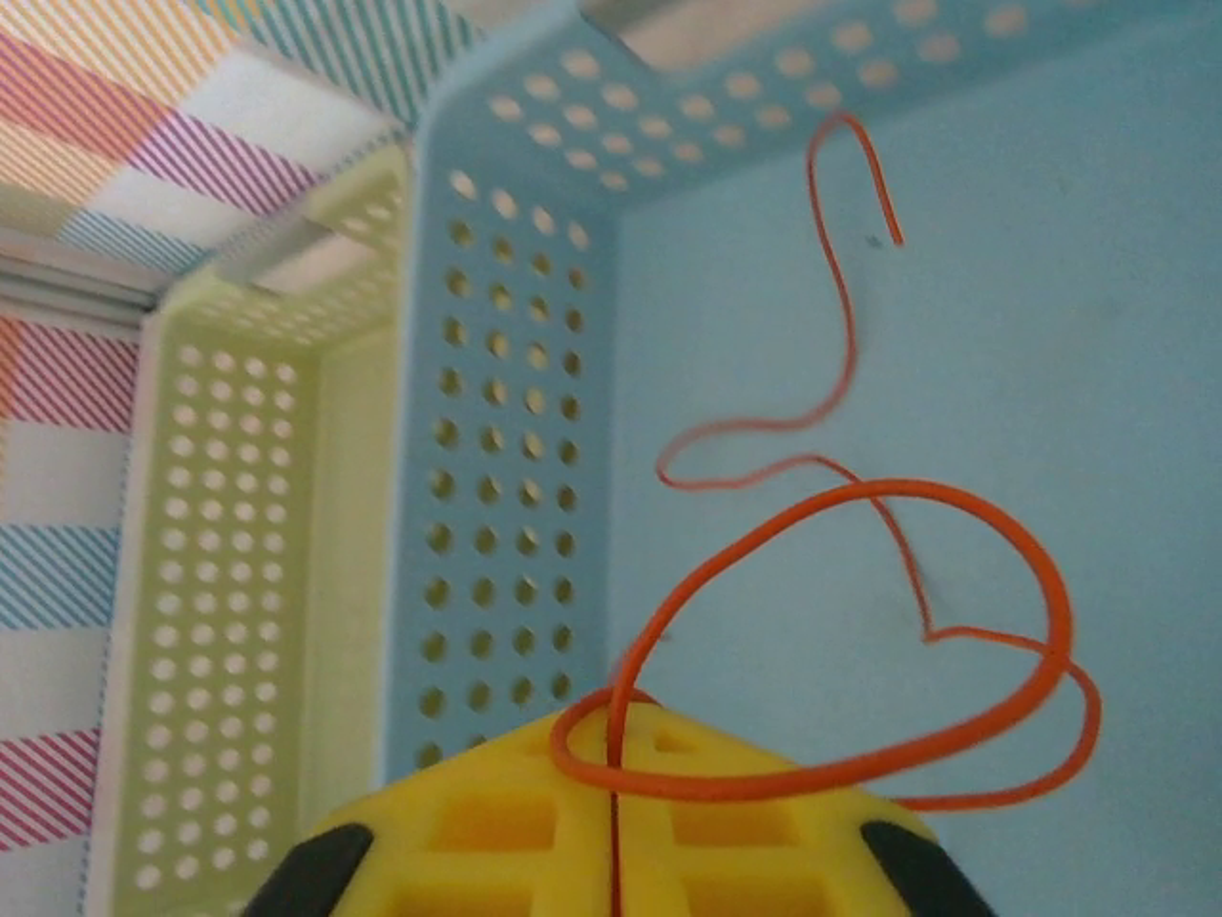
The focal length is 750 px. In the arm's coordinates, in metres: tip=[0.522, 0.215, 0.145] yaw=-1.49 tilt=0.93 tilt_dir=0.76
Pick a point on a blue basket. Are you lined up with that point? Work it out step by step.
Blue basket: pixel (621, 281)
Spot straight below the gripper: (933, 683)
Offset right in the image ~ -0.091 m
Offset up in the image ~ 0.132 m
Image right, in the arm's axes = (cos(yaw), sin(yaw)) = (cos(-1.49), sin(-1.49)) = (0.081, -0.997)
Image up, in the arm's axes = (-sin(yaw), cos(yaw)) = (0.997, 0.081)
Move = offset right * image right + offset up * image up = -0.091 * (0.081, -0.997) + 0.132 * (0.997, 0.081) = (0.124, 0.101) m
New position = tip + move = (0.522, 0.215) + (0.124, 0.101) = (0.646, 0.316) m
Length of the move = sqrt(0.124**2 + 0.101**2) = 0.160 m
Lined up (within 0.02 m)? 0.160 >= 0.02, so no
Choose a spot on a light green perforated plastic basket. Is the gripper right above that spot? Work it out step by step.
Light green perforated plastic basket: pixel (239, 734)
Spot straight below the gripper: (933, 683)
Offset right in the image ~ -0.319 m
Offset up in the image ~ -0.035 m
Image right, in the arm's axes = (cos(yaw), sin(yaw)) = (cos(-1.49), sin(-1.49)) = (0.081, -0.997)
Image up, in the arm's axes = (-sin(yaw), cos(yaw)) = (0.997, 0.081)
Move = offset right * image right + offset up * image up = -0.319 * (0.081, -0.997) + (-0.035) * (0.997, 0.081) = (-0.061, 0.315) m
New position = tip + move = (0.522, 0.215) + (-0.061, 0.315) = (0.461, 0.530) m
Length of the move = sqrt((-0.061)**2 + 0.315**2) = 0.321 m
Lined up (within 0.02 m)? 0.321 >= 0.02, so no
